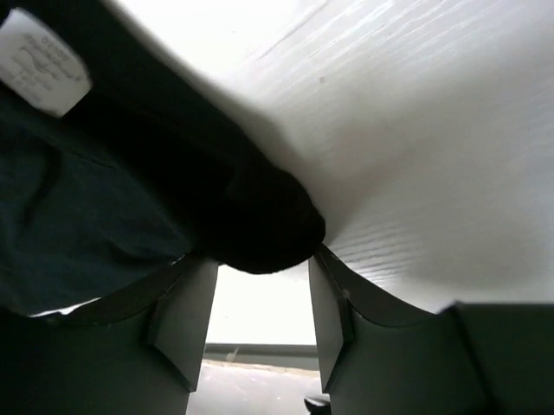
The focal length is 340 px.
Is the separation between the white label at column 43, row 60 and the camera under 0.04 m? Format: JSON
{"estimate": false}
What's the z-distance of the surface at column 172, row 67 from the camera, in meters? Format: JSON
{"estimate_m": 0.104}
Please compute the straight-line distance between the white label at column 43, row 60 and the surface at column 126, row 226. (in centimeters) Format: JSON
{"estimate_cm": 8.1}
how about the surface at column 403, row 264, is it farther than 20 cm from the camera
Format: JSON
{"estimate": false}
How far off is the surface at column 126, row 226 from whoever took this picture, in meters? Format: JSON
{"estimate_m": 0.167}
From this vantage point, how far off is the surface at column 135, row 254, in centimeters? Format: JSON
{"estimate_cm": 18.3}
